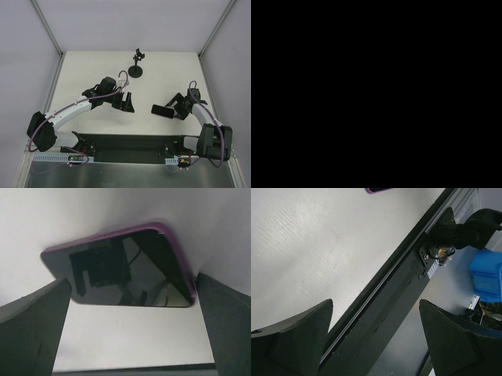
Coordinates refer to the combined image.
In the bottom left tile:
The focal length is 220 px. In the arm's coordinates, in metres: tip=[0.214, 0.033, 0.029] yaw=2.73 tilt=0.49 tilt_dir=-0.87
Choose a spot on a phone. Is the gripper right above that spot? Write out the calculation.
Phone: at (118, 270)
Where the gripper would land: (142, 265)
Gap right in the image ≈ -0.022 m
Gap up in the image ≈ -0.013 m
Image right, in the arm's axes = (cos(yaw), sin(yaw)) = (cos(2.73), sin(2.73)) = (-0.916, 0.400)
Image up, in the arm's axes = (-sin(yaw), cos(yaw)) = (-0.400, -0.916)
Move = gap right × image right + gap up × image up = -0.022 × (-0.916, 0.400) + (-0.013) × (-0.400, -0.916) = (0.025, 0.003) m
Goal = tip + move = (0.214, 0.033) + (0.025, 0.003) = (0.239, 0.036) m
Distance to move = √(0.025² + 0.003²) = 0.025 m
Lined up (within 0.02 m)? 0.025 ≥ 0.02, so no
